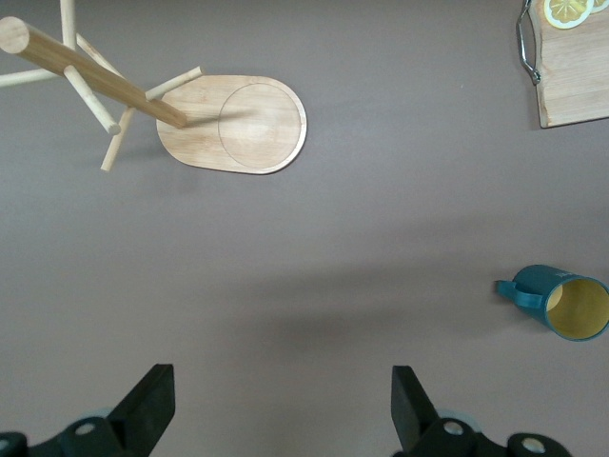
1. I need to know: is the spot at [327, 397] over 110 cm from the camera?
no
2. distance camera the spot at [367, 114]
52.1 cm
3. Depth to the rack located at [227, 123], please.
53.0 cm
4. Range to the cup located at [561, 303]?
51.7 cm
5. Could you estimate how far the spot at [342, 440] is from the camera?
57.4 cm
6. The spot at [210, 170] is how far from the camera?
54.5 cm
